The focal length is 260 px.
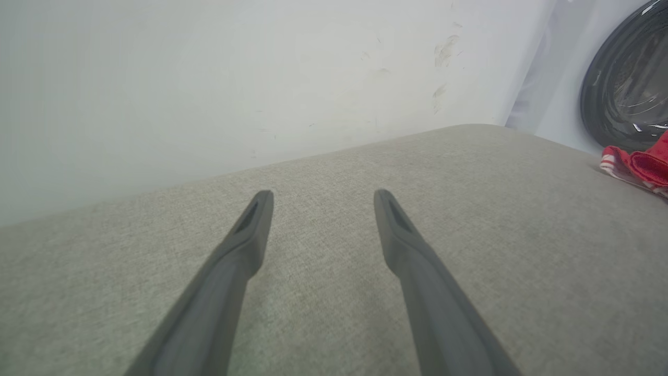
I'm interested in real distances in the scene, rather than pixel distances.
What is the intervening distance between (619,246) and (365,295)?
20.4cm

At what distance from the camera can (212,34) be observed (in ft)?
1.076

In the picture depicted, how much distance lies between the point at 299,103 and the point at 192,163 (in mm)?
195

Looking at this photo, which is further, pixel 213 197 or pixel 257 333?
pixel 213 197

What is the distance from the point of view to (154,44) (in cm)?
29.7

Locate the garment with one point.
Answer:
(640, 165)

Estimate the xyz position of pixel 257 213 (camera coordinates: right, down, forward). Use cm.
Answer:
(-2.7, 1.2, 9.1)

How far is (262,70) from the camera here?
38.3cm

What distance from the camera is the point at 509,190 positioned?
0.791 feet

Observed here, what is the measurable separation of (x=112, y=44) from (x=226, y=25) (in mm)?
131

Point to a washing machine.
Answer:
[623,89]

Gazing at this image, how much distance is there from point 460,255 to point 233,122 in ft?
1.167

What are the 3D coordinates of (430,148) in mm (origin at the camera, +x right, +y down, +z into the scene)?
(126, -40, 333)

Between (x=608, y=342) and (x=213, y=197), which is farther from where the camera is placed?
(x=213, y=197)

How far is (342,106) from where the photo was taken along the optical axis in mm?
473

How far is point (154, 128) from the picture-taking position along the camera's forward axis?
333mm

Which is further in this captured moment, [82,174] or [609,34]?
[609,34]

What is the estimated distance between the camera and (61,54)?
0.243 meters

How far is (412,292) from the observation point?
2.69 inches
